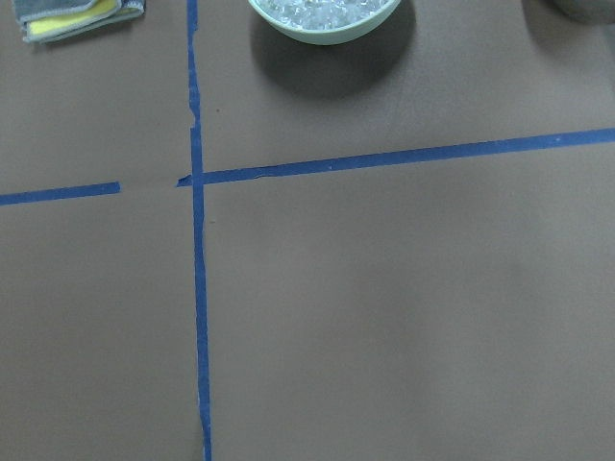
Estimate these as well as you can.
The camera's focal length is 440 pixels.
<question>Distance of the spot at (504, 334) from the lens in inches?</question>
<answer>12.8 inches from the camera.</answer>
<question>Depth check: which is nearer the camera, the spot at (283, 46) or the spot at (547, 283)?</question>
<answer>The spot at (547, 283) is closest.</answer>
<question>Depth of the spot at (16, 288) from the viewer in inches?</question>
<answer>Looks like 15.7 inches.</answer>
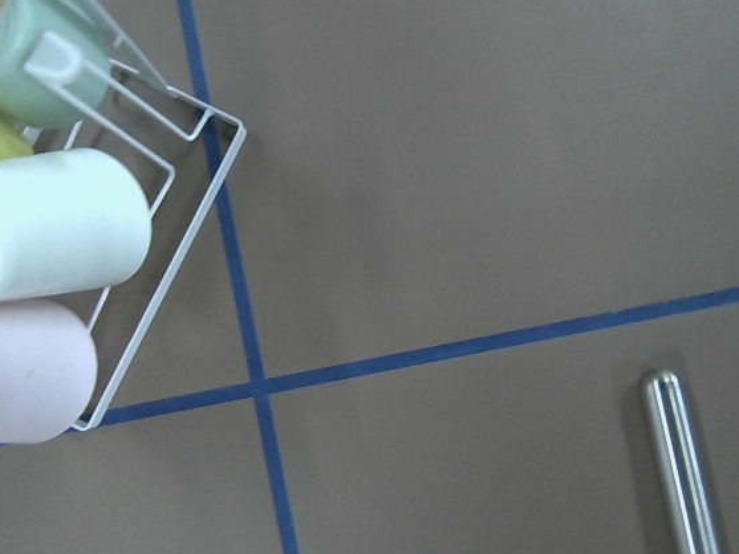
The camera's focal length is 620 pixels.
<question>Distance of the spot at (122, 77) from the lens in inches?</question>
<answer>16.3 inches from the camera.</answer>
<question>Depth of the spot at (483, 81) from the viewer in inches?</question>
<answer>Looks like 16.2 inches.</answer>
